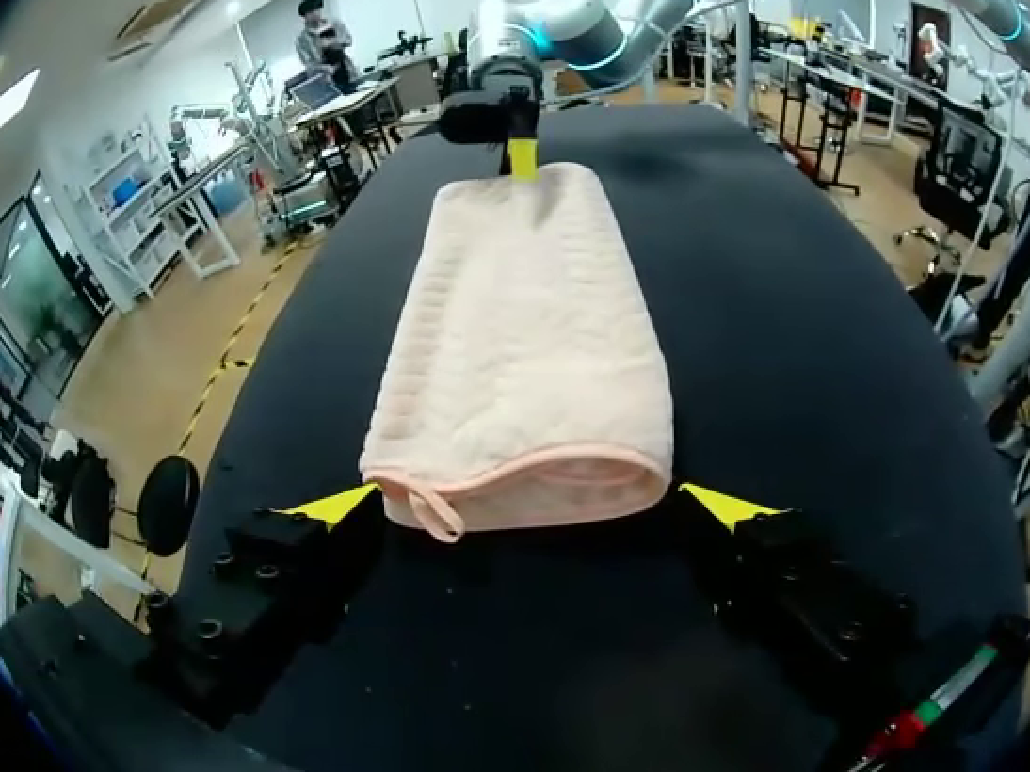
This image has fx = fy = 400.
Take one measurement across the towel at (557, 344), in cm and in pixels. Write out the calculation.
Real size ≈ 18.1 cm
Endpoints: (386, 370), (652, 331)
Size in pixels = sqrt((652 - 386)^2 + (370 - 331)^2) = 269 px
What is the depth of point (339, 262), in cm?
44.1
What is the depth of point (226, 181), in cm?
295.1
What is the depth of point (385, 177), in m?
0.61
